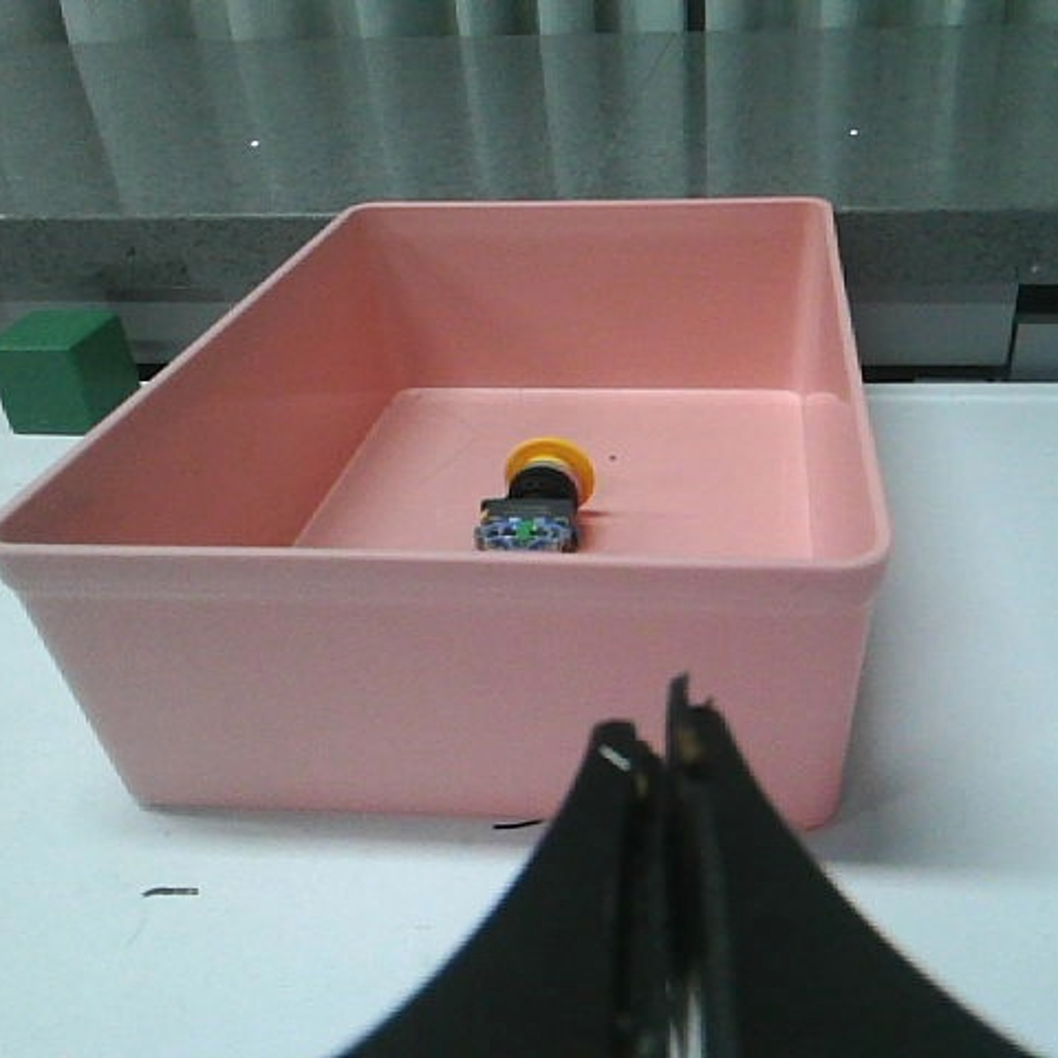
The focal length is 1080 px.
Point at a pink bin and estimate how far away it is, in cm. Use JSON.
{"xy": [450, 640], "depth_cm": 29.3}
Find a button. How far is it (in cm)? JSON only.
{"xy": [534, 499], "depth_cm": 43.5}
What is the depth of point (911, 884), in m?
0.313
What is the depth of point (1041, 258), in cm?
55.4
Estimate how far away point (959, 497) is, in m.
0.489
